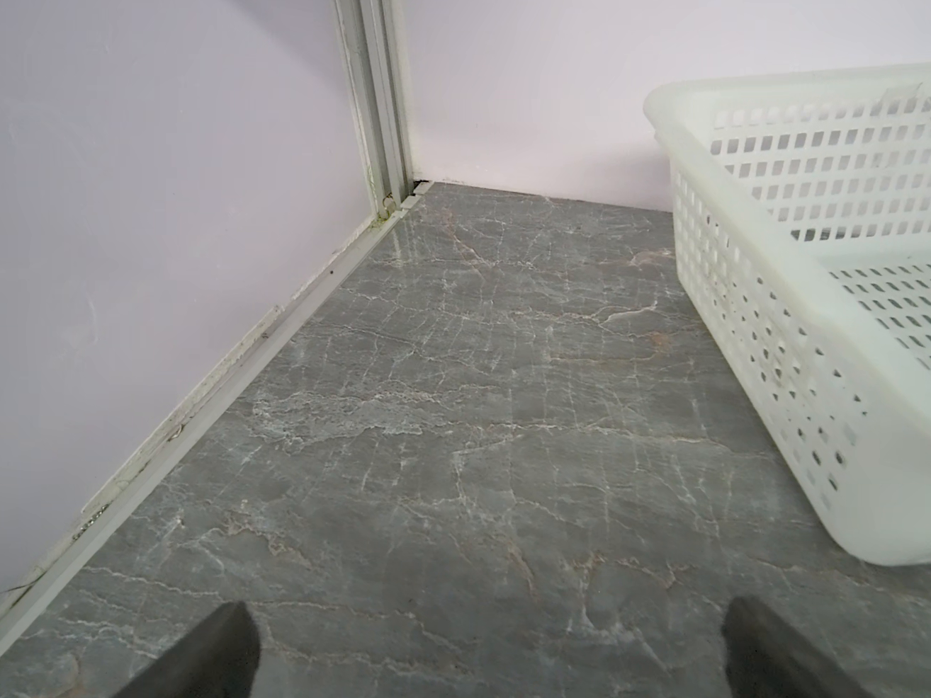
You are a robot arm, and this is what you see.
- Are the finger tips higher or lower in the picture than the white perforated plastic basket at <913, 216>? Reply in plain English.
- The finger tips are lower in the picture.
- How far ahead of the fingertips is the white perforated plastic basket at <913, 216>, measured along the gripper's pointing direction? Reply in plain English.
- Depth-wise, along the approach, the white perforated plastic basket at <913, 216> lies in front of the fingers by 25.6 centimetres.
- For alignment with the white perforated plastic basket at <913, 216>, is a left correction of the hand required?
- no
